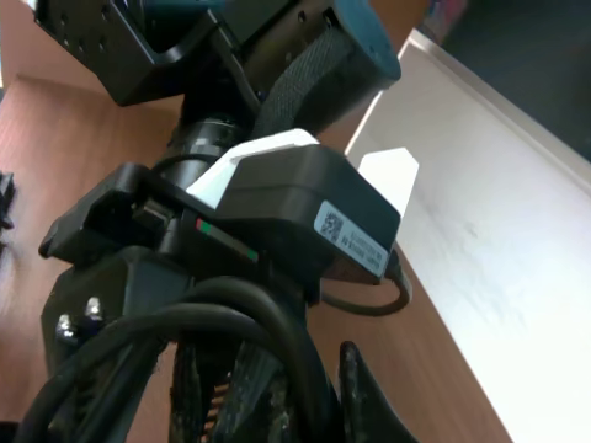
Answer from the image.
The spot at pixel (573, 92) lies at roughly 1.083 meters from the camera.
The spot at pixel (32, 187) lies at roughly 0.653 meters from the camera.
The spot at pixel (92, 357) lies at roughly 0.111 meters from the camera.
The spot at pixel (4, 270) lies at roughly 0.534 meters from the camera.
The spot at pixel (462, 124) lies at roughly 0.812 meters from the camera.
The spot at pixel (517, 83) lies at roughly 1.101 meters from the camera.
